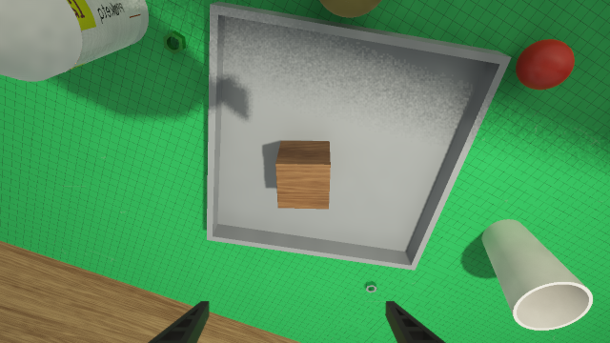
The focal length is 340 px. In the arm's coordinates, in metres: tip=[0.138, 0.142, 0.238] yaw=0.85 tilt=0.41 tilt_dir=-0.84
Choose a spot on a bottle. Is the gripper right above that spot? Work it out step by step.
Bottle: pixel (65, 33)
Where the gripper would land: (312, 99)
Gap right in the picture ≈ -0.142 m
Gap up in the picture ≈ 0.072 m
Picture right, in the arm's axes = (cos(yaw), sin(yaw)) = (cos(0.85), sin(0.85)) = (0.660, 0.751)
Picture up, in the arm's axes = (-sin(yaw), cos(yaw)) = (-0.751, 0.660)
Move = gap right × picture right + gap up × picture up = -0.142 × (0.660, 0.751) + 0.072 × (-0.751, 0.660) = (-0.148, -0.059) m
Goal = tip + move = (0.138, 0.142) + (-0.148, -0.059) = (-0.010, 0.083) m
Length of the move = √((-0.148)² + (-0.059)²) = 0.159 m
Lined up (within 0.02 m)? 0.159 ≥ 0.02, so no
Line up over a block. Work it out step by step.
Block: pixel (303, 174)
Where the gripper would land: (312, 99)
Gap right in the picture ≈ -0.006 m
Gap up in the picture ≈ -0.053 m
Picture right, in the arm's axes = (cos(yaw), sin(yaw)) = (cos(0.85), sin(0.85)) = (0.660, 0.751)
Picture up, in the arm's axes = (-sin(yaw), cos(yaw)) = (-0.751, 0.660)
Move = gap right × picture right + gap up × picture up = -0.006 × (0.660, 0.751) + (-0.053) × (-0.751, 0.660) = (0.036, -0.039) m
Goal = tip + move = (0.138, 0.142) + (0.036, -0.039) = (0.174, 0.103) m
Length of the move = √(0.036² + (-0.039)²) = 0.053 m
Lined up before moving (within 0.02 m)? 0.053 ≥ 0.02, so no
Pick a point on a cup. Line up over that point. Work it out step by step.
Cup: pixel (531, 273)
Where the gripper would land: (312, 99)
Gap right in the picture ≈ 0.207 m
Gap up in the picture ≈ -0.131 m
Picture right, in the arm's axes = (cos(yaw), sin(yaw)) = (cos(0.85), sin(0.85)) = (0.660, 0.751)
Picture up, in the arm's axes = (-sin(yaw), cos(yaw)) = (-0.751, 0.660)
Move = gap right × picture right + gap up × picture up = 0.207 × (0.660, 0.751) + (-0.131) × (-0.751, 0.660) = (0.235, 0.069) m
Goal = tip + move = (0.138, 0.142) + (0.235, 0.069) = (0.373, 0.211) m
Length of the move = √(0.235² + 0.069²) = 0.245 m
Lined up before moving (within 0.02 m)? 0.245 ≥ 0.02, so no
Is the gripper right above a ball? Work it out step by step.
Ball: pixel (544, 64)
Where the gripper would land: (312, 99)
Gap right in the picture ≈ 0.179 m
Gap up in the picture ≈ 0.047 m
Picture right, in the arm's axes = (cos(yaw), sin(yaw)) = (cos(0.85), sin(0.85)) = (0.660, 0.751)
Picture up, in the arm's axes = (-sin(yaw), cos(yaw)) = (-0.751, 0.660)
Move = gap right × picture right + gap up × picture up = 0.179 × (0.660, 0.751) + 0.047 × (-0.751, 0.660) = (0.083, 0.165) m
Goal = tip + move = (0.138, 0.142) + (0.083, 0.165) = (0.221, 0.307) m
Length of the move = √(0.083² + 0.165²) = 0.185 m
Lined up (within 0.02 m)? 0.185 ≥ 0.02, so no
